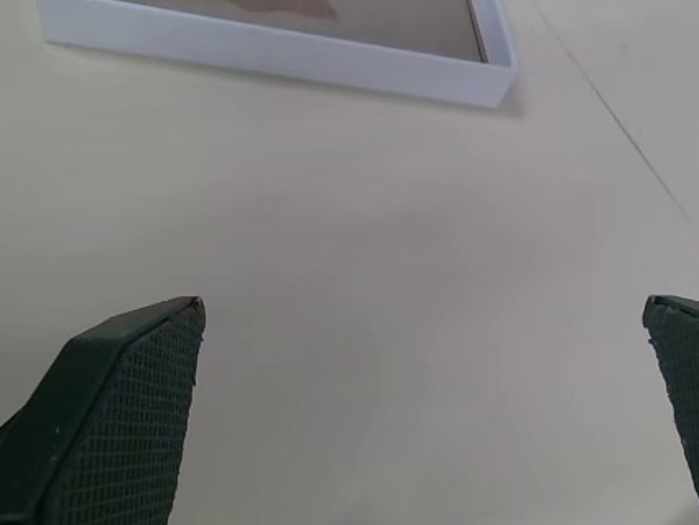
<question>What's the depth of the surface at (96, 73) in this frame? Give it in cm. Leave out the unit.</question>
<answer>21.8</answer>
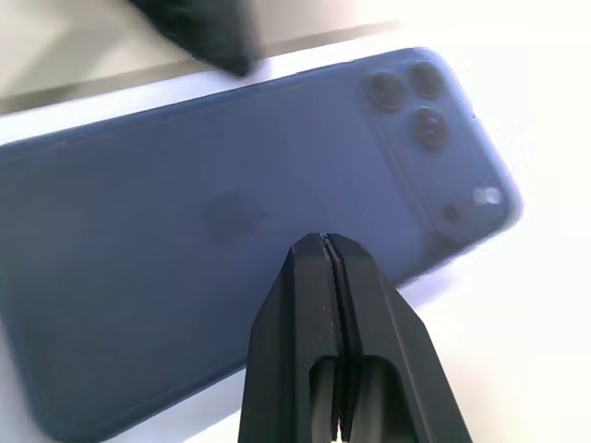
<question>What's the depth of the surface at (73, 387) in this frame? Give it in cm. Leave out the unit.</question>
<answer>7.8</answer>
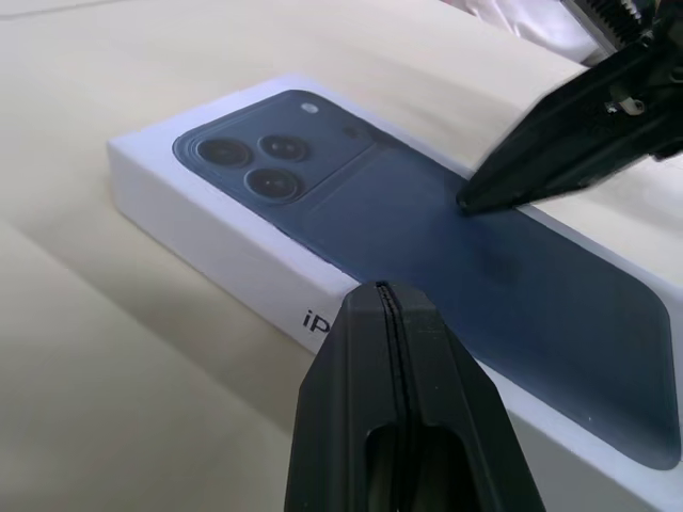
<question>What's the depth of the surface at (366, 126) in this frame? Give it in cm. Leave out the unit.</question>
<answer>15.4</answer>
